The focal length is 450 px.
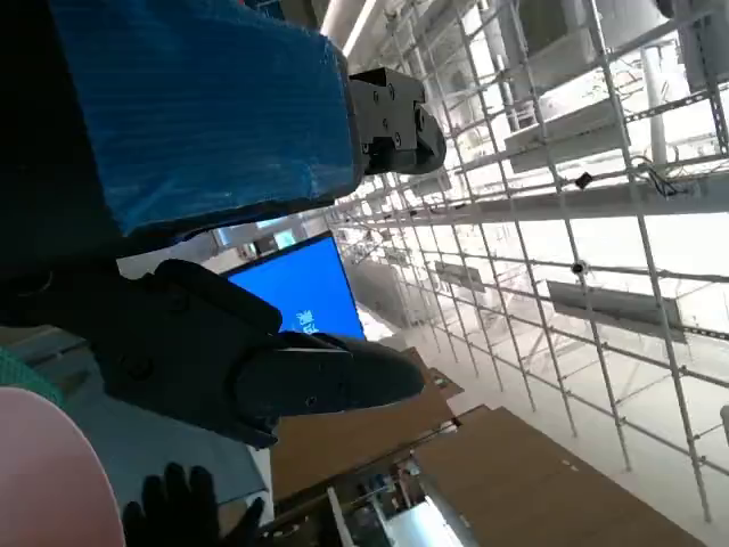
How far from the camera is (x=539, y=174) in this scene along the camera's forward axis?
11.031 ft

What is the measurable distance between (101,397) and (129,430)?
102 millimetres

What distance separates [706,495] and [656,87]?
2384 mm

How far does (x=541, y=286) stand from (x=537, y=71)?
5.798ft

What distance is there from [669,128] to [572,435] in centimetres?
247.0

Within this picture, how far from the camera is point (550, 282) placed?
3763 millimetres

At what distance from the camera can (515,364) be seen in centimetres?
446.0

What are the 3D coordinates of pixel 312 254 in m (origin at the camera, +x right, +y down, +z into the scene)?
(-0.161, -0.070, 1.434)

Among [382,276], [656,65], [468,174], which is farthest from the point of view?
[382,276]

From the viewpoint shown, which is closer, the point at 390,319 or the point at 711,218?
the point at 711,218

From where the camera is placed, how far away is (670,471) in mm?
2899

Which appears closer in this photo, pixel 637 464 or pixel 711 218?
pixel 711 218

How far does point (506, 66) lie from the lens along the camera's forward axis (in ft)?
10.77

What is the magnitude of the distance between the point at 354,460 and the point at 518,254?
7.538 feet

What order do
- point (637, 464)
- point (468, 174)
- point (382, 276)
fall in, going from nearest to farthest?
1. point (637, 464)
2. point (468, 174)
3. point (382, 276)

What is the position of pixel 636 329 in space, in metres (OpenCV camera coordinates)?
(1.915, 0.375, 3.107)

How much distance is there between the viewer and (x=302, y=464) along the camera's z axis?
3.71 meters

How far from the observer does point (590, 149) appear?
9.343 feet

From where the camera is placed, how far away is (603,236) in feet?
10.13

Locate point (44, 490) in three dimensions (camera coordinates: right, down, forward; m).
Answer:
(-0.228, 0.153, 0.317)

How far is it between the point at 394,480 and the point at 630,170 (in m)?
2.85

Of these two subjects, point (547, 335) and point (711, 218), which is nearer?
point (711, 218)

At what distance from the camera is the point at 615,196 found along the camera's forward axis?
9.032ft
